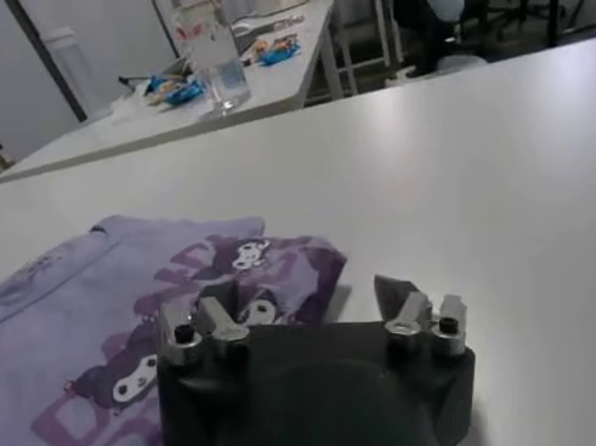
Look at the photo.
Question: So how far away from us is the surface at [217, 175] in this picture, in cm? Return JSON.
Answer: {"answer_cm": 45.6}

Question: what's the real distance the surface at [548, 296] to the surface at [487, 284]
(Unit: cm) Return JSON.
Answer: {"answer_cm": 3.0}

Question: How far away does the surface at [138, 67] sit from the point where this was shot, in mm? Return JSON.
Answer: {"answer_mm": 2498}

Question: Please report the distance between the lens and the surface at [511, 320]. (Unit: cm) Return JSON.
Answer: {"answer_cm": 19.3}

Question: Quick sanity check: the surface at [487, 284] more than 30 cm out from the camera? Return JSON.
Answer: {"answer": false}

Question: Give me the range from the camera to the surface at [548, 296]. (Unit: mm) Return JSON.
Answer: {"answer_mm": 197}

